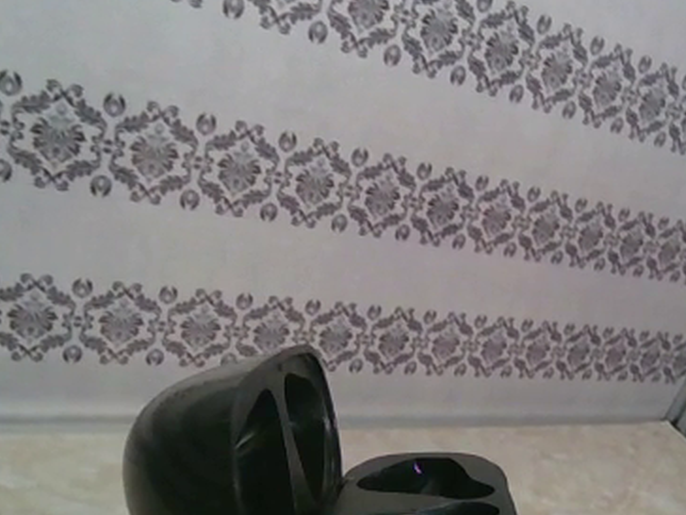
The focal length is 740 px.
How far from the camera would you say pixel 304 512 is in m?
0.077

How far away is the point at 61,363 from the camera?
564mm

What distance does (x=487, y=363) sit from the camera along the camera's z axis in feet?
2.415

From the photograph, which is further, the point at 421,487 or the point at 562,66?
the point at 562,66

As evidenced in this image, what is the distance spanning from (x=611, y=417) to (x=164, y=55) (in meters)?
0.654

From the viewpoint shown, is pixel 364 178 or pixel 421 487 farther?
pixel 364 178

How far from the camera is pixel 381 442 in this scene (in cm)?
65.3

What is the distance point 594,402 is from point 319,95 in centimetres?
50.9

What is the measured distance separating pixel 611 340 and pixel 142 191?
527mm

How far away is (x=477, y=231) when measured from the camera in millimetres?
658

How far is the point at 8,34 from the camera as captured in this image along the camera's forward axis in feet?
1.521

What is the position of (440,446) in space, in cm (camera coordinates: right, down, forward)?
(8.9, 17.4, 66.7)

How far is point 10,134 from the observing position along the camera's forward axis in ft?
1.598

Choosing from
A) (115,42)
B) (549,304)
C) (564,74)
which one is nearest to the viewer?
(115,42)

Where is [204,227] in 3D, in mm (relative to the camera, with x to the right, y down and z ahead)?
(-100, -21, 561)

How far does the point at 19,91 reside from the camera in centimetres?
47.8

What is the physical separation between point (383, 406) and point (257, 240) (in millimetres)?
226

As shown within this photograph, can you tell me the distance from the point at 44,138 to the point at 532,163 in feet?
1.260

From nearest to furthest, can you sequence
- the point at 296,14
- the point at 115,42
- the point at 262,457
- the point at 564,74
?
the point at 262,457, the point at 115,42, the point at 296,14, the point at 564,74

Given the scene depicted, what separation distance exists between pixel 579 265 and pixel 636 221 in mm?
73

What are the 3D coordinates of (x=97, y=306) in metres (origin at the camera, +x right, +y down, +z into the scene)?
(-0.177, 0.037, 0.556)

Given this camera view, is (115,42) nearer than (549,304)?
Yes

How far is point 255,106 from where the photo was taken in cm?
53.6
